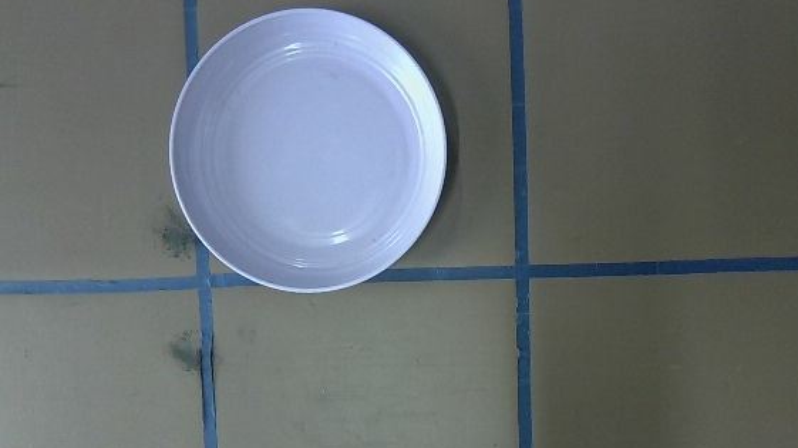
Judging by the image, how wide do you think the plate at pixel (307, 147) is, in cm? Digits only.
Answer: 20
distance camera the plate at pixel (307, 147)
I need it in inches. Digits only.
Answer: 19
